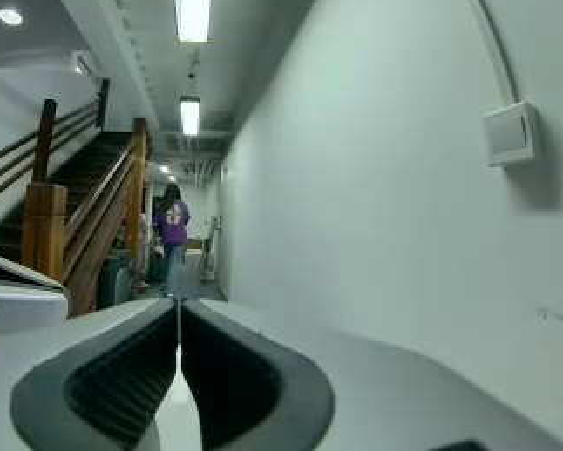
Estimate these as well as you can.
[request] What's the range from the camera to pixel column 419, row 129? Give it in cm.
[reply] approx. 63.4 cm
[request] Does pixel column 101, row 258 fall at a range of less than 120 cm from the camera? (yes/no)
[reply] no
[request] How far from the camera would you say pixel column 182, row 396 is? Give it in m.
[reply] approx. 0.603 m
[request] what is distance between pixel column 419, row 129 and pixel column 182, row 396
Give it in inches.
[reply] approx. 33.9 in
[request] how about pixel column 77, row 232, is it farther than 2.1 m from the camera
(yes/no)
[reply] no
